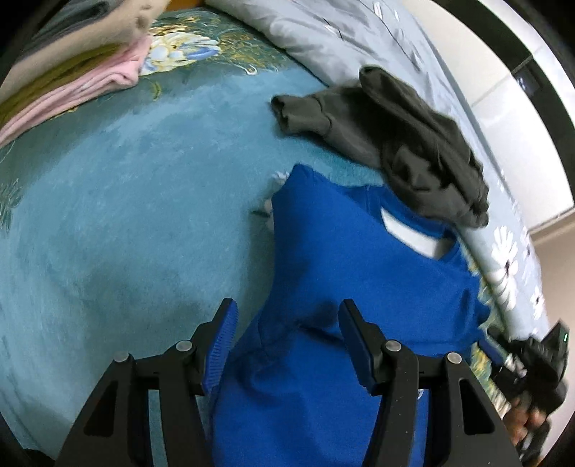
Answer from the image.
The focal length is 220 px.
How far would I have to move to get from the spot at x=459, y=191 to the spot at x=458, y=162 in a straight line?
(A) 70 mm
(B) 42 mm
B
Identify whichever of the spot at x=320, y=274 and the spot at x=458, y=162 lies farther from the camera.
(A) the spot at x=320, y=274
(B) the spot at x=458, y=162
B
Identify whichever of the spot at x=146, y=128 and the spot at x=336, y=169 lies farther from the camera.
(A) the spot at x=146, y=128
(B) the spot at x=336, y=169
B
If I'm looking through this camera, how far away is the spot at x=336, y=348?
(A) 72 mm
(B) 154 mm
(C) 329 mm
B
